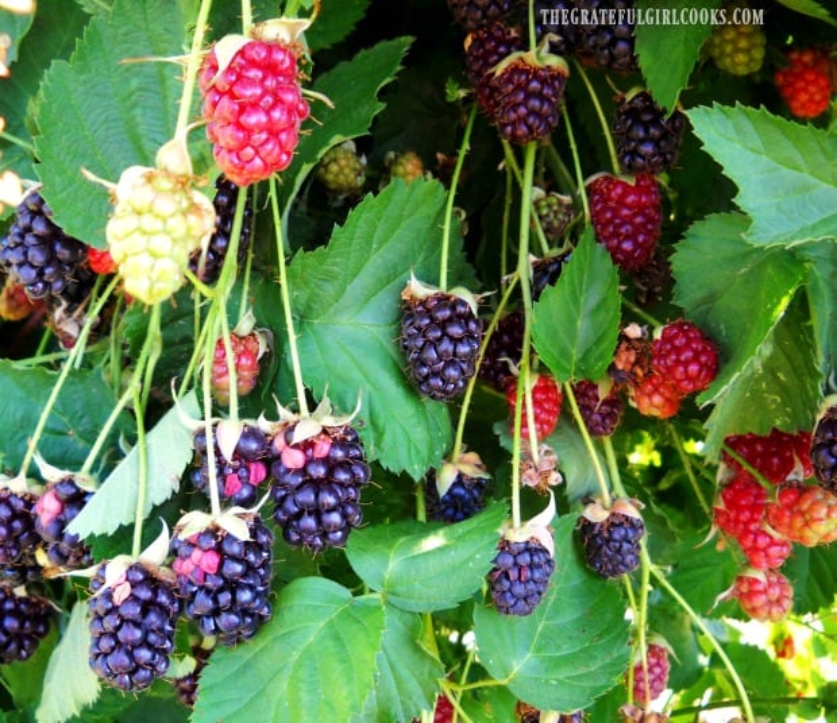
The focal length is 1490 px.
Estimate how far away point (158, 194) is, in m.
0.25
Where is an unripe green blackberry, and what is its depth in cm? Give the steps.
Position in the image: (157, 229)
Opposite edges: (147, 302), (165, 169)
Span in the image = sqrt((165 - 147)^2 + (302 - 169)^2) = 134 px
Actual span ≈ 2.3 cm
Depth = focal length * actual span / span in the image = 1490 * 2.3 / 134 = 25.6 cm
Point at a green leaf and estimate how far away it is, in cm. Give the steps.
Position in the image: (370, 321)
Opposite edges: (370, 197), (386, 467)
Span in the image = sqrt((386 - 370)^2 + (467 - 197)^2) = 270 px
Actual span ≈ 6.4 cm
Depth = focal length * actual span / span in the image = 1490 * 6.4 / 270 = 35.3 cm
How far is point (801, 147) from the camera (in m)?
0.32
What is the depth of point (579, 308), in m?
0.35
